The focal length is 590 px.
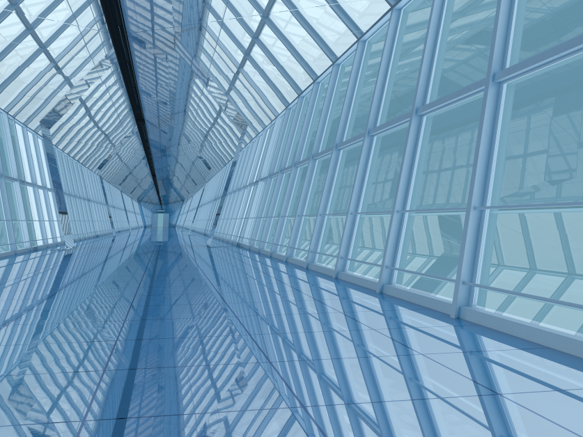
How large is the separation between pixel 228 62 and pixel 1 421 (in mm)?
9440

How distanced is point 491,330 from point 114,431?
3.29m

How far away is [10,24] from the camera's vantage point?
8.85 metres

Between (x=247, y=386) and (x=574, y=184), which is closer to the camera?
(x=247, y=386)

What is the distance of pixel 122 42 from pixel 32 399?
709 centimetres

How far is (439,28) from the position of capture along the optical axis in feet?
26.3

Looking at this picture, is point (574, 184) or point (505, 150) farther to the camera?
point (574, 184)

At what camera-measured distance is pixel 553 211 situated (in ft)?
126

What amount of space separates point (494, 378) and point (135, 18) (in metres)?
6.35

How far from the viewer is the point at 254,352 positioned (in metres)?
4.49

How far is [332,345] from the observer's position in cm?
471

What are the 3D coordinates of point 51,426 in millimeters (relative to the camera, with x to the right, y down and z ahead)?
(-1054, 865, 2973)

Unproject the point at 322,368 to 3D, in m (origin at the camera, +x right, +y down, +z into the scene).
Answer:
(0.18, 0.85, 4.02)

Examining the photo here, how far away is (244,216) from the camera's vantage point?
22.1m

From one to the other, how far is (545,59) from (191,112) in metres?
12.8

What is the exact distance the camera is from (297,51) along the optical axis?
12.0 m

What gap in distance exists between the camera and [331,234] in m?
25.5

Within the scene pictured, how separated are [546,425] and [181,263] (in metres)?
11.1

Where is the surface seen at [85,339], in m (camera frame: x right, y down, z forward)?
(-1.57, 0.88, 4.97)

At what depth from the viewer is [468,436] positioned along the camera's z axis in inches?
112

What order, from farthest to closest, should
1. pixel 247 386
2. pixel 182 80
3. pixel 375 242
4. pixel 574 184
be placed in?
pixel 574 184 > pixel 375 242 > pixel 182 80 > pixel 247 386

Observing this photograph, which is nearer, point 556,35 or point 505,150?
point 505,150

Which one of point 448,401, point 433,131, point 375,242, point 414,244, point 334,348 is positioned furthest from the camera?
point 433,131
